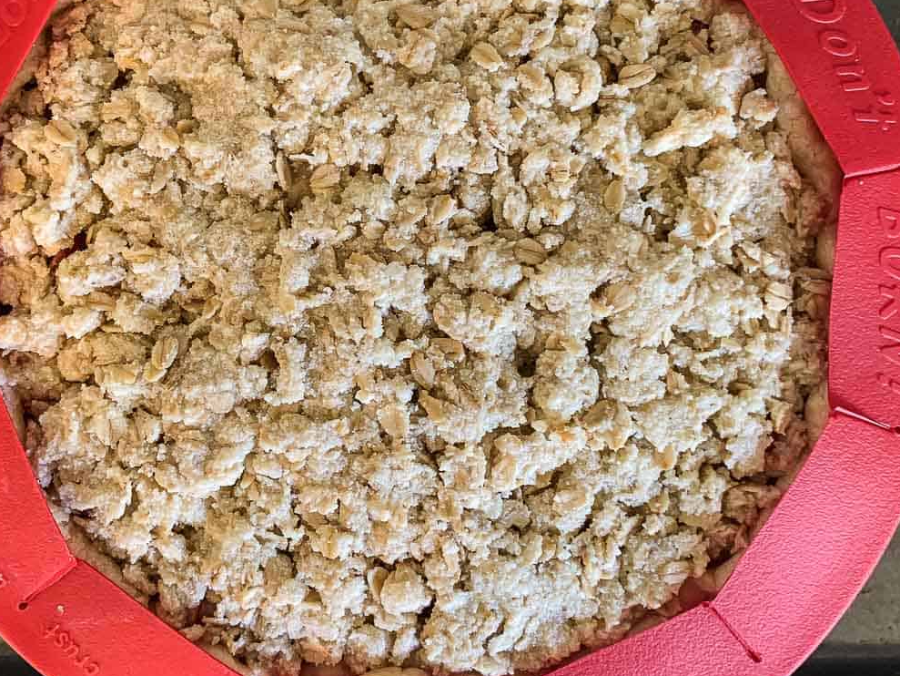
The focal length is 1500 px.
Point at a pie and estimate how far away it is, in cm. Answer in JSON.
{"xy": [410, 268], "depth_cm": 38.9}
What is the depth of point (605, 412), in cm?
38.7
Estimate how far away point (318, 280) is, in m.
0.390
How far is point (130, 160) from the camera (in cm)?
39.4
